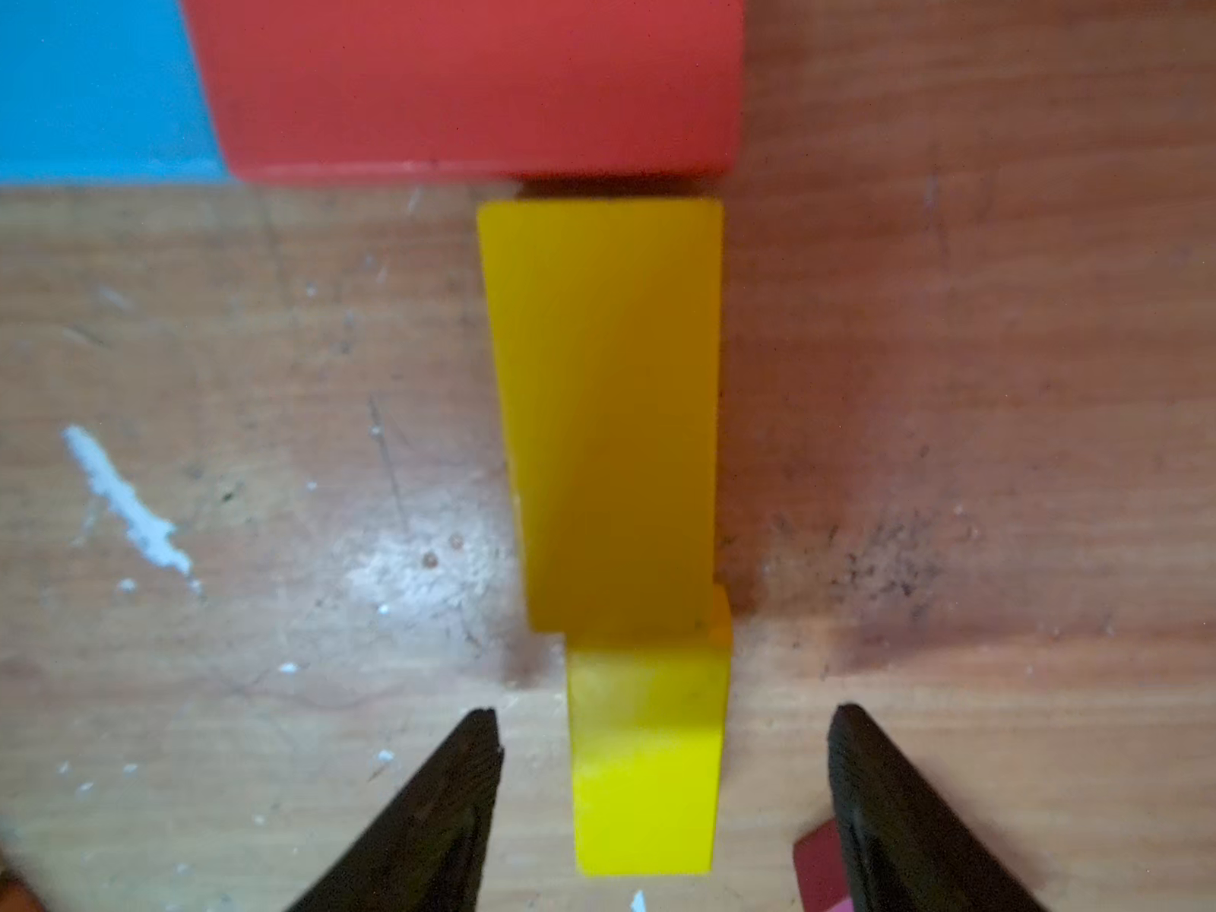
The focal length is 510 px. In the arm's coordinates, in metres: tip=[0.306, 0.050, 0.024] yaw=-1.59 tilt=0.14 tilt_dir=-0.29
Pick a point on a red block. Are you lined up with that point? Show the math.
Red block: pixel (401, 90)
Spot straight below the gripper: (671, 737)
Error right in the image ≈ -0.032 m
Error up in the image ≈ 0.096 m
Image right, in the arm's axes = (cos(yaw), sin(yaw)) = (cos(-1.59), sin(-1.59)) = (-0.019, -1.000)
Image up, in the arm's axes = (-sin(yaw), cos(yaw)) = (1.000, -0.019)
Move = error right × image right + error up × image up = -0.032 × (-0.019, -1.000) + 0.096 × (1.000, -0.019) = (0.097, 0.030) m
Goal = tip + move = (0.306, 0.050) + (0.097, 0.030) = (0.403, 0.080) m
Length of the move = √(0.097² + 0.030²) = 0.102 m
Lined up (within 0.02 m)? 0.102 ≥ 0.02, so no
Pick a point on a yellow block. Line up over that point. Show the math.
Yellow block: pixel (649, 691)
Spot straight below the gripper: (671, 737)
Error right in the image ≈ -0.004 m
Error up in the image ≈ 0.013 m
Image right, in the arm's axes = (cos(yaw), sin(yaw)) = (cos(-1.59), sin(-1.59)) = (-0.019, -1.000)
Image up, in the arm's axes = (-sin(yaw), cos(yaw)) = (1.000, -0.019)
Move = error right × image right + error up × image up = -0.004 × (-0.019, -1.000) + 0.013 × (1.000, -0.019) = (0.013, 0.004) m
Goal = tip + move = (0.306, 0.050) + (0.013, 0.004) = (0.319, 0.054) m
Length of the move = √(0.013² + 0.004²) = 0.014 m
Already lined up (within 0.02 m)? 0.014 < 0.02, so yes
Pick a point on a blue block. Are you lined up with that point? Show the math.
Blue block: pixel (77, 87)
Spot straight below the gripper: (671, 737)
Error right in the image ≈ -0.070 m
Error up in the image ≈ 0.097 m
Image right, in the arm's axes = (cos(yaw), sin(yaw)) = (cos(-1.59), sin(-1.59)) = (-0.019, -1.000)
Image up, in the arm's axes = (-sin(yaw), cos(yaw)) = (1.000, -0.019)
Move = error right × image right + error up × image up = -0.070 × (-0.019, -1.000) + 0.097 × (1.000, -0.019) = (0.098, 0.068) m
Goal = tip + move = (0.306, 0.050) + (0.098, 0.068) = (0.404, 0.118) m
Length of the move = √(0.098² + 0.068²) = 0.119 m
Lined up (within 0.02 m)? 0.119 ≥ 0.02, so no
